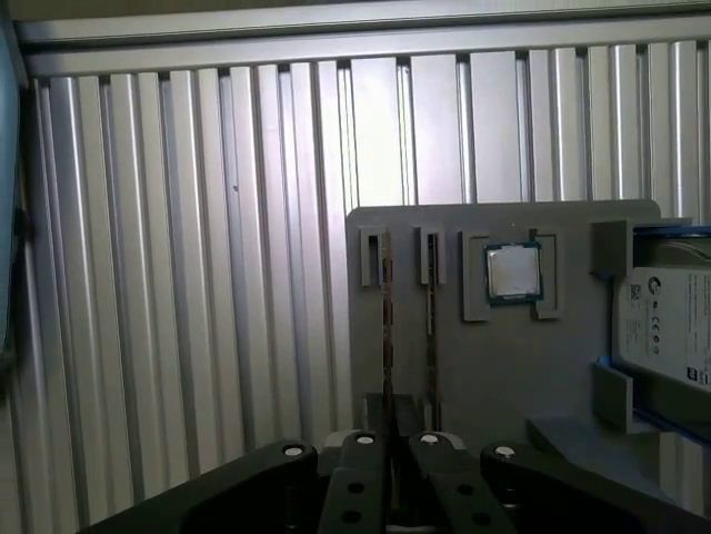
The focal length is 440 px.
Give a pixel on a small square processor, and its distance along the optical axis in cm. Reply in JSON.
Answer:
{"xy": [513, 273], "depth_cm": 27.4}

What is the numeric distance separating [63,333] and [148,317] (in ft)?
0.194

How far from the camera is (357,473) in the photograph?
9.6 centimetres

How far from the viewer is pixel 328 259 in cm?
29.2

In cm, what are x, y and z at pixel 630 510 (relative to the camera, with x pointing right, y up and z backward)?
(5.1, -4.4, -8.1)

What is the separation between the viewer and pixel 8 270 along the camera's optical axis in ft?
0.867

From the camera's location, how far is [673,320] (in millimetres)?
228

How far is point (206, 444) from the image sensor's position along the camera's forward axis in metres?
0.298

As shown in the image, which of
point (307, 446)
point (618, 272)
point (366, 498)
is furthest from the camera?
point (618, 272)

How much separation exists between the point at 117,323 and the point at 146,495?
12.0 cm

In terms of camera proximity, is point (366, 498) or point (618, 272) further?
point (618, 272)

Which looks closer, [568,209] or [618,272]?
[618,272]

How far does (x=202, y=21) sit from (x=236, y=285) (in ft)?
0.572

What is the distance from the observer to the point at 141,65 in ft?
0.946

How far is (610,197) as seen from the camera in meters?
0.288

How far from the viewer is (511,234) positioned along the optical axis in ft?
0.920

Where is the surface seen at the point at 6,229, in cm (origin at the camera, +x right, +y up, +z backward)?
(-21.0, 2.5, -26.0)

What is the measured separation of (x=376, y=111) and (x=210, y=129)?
110 mm
